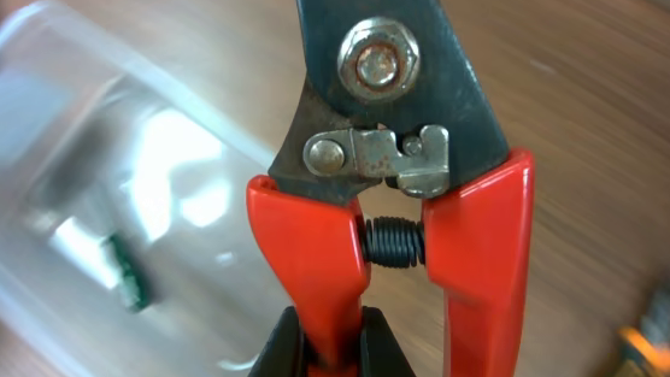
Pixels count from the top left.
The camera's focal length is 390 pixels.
What's the distance to point (7, 336) from the camera position, in cm? Round it. Don't use digits.
=> thirty-five centimetres
Point (59, 119) — depth, in cm? Round it. Don't use digits.
=> thirty-eight centimetres
If I'm looking through this camera, how far away is point (535, 129), in cm? Round it. Don't use digits.
=> thirty-five centimetres
i need the depth for point (385, 88)
Report lengths in cm. Round it. Don't use digits.
=> seven centimetres
Checking: how far is point (106, 106) from my camera right now, in cm? Round it. Don't use digits.
=> thirty-eight centimetres
